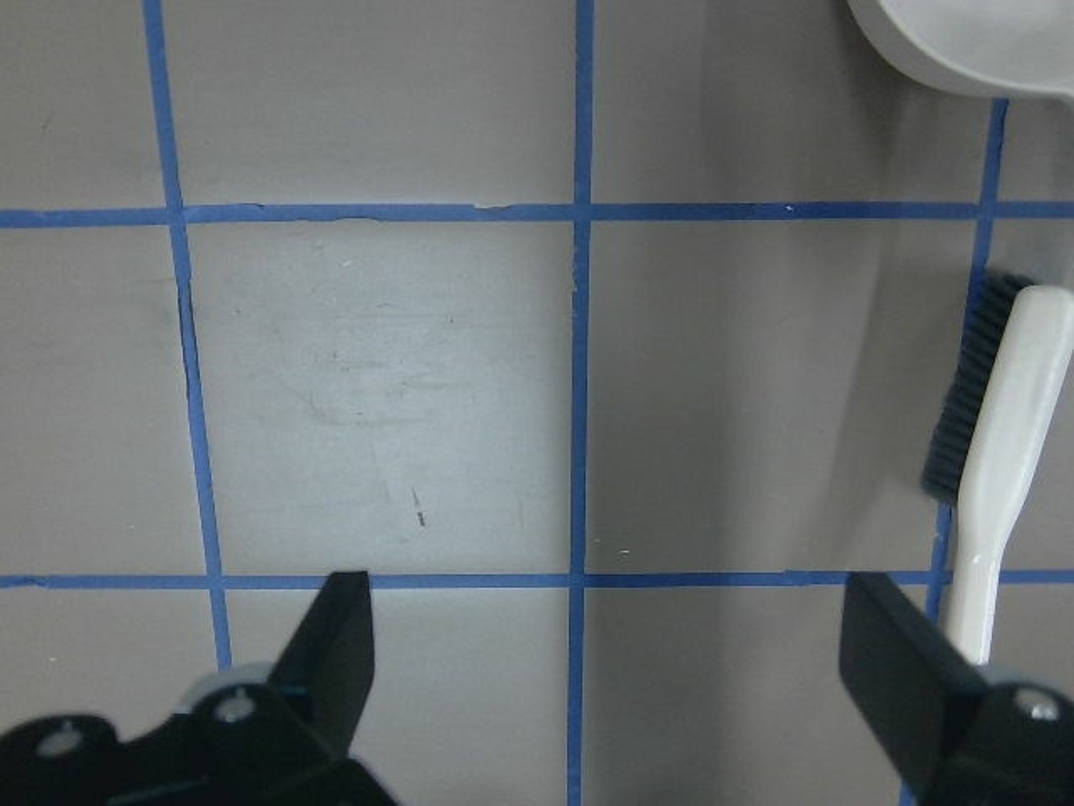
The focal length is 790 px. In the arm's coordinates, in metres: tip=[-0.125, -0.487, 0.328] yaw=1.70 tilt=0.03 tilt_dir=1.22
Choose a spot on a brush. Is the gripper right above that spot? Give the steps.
Brush: at (994, 423)
Where the gripper would land: (566, 346)
Offset right in the picture ≈ 0.237 m
Offset up in the picture ≈ -0.041 m
Picture right, in the arm's axes = (cos(yaw), sin(yaw)) = (cos(1.70), sin(1.70)) = (-0.129, 0.992)
Picture up, in the arm's axes = (-sin(yaw), cos(yaw)) = (-0.992, -0.129)
Move = offset right · picture right + offset up · picture up = 0.237 · (-0.129, 0.992) + (-0.041) · (-0.992, -0.129) = (0.010, 0.240) m
New position = tip + move = (-0.125, -0.487) + (0.010, 0.240) = (-0.115, -0.247) m
Length of the move = √(0.010² + 0.240²) = 0.240 m
Lined up (within 0.02 m)? 0.240 ≥ 0.02, so no
